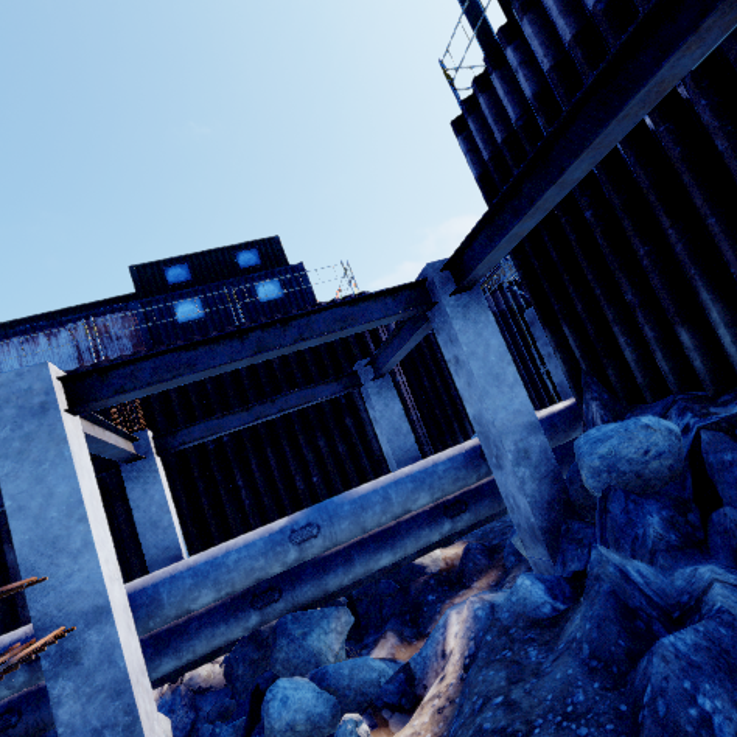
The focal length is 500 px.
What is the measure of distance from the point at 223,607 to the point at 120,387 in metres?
3.71

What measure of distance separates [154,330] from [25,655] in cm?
1471

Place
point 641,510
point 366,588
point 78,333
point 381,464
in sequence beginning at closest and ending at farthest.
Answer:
point 641,510 < point 366,588 < point 381,464 < point 78,333

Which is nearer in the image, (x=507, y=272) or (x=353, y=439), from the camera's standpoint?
(x=353, y=439)

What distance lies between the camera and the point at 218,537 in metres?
14.2

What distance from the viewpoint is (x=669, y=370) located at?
6.30 meters

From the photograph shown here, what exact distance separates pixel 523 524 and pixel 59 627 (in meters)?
4.95

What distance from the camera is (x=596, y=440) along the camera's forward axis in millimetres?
5151

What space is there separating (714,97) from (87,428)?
8.64 m

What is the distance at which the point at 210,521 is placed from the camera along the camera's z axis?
14.2 metres

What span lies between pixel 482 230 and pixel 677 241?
237 centimetres

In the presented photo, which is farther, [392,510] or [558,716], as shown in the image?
[392,510]

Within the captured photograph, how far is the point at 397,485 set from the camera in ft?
25.4

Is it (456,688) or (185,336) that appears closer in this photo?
(456,688)

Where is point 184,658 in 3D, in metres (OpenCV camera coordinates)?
(-2.49, 3.96, 7.23)

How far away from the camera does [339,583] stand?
309 inches

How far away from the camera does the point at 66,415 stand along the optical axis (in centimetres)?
537

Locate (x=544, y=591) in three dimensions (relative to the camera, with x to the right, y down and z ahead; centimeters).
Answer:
(178, 222, 493)

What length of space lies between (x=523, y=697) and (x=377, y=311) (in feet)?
14.4

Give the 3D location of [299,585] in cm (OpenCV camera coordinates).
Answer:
(-99, 321, 766)

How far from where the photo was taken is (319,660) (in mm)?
7362

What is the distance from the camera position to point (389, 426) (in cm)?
1104

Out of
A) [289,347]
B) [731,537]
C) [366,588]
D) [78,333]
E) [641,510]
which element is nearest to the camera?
[731,537]
